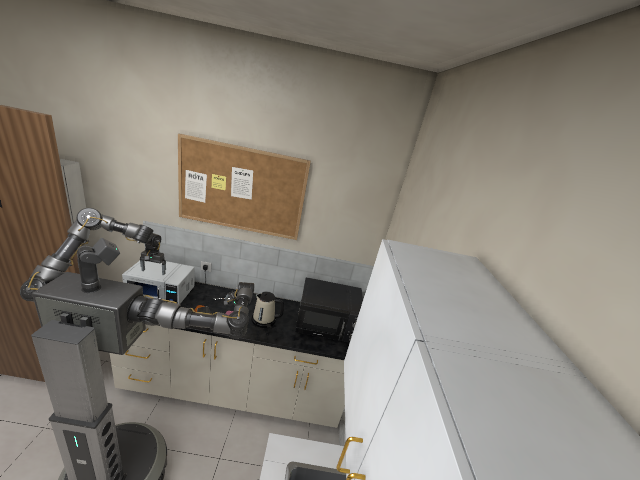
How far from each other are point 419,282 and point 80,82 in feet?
7.809

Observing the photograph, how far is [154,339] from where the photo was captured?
206.9 cm

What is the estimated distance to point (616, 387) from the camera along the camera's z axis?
1.583 ft

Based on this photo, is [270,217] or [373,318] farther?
[270,217]

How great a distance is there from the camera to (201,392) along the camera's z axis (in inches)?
89.57

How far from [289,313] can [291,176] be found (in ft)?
3.491

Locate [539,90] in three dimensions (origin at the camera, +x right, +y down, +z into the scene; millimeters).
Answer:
(611, -416, 814)

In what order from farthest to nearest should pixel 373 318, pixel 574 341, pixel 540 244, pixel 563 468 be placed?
1. pixel 373 318
2. pixel 540 244
3. pixel 574 341
4. pixel 563 468

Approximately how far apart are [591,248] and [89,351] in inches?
66.43

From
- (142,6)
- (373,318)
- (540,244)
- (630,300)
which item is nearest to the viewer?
(630,300)

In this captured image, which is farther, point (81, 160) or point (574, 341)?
point (81, 160)

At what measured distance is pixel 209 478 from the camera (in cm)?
198.5

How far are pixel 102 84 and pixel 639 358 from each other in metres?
2.627

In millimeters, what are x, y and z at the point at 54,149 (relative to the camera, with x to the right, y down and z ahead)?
(-1422, -485, 1565)

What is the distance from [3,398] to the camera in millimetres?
2183

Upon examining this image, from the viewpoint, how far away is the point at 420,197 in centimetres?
160.5

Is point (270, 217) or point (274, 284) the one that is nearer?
point (270, 217)

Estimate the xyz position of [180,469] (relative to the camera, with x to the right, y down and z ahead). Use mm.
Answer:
(-955, 1571, 2000)

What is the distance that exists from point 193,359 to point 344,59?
2249mm

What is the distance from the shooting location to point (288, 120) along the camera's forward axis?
6.188 feet

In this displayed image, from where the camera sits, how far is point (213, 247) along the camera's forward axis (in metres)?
2.305

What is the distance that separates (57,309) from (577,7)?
1929 mm

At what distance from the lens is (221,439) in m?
2.215
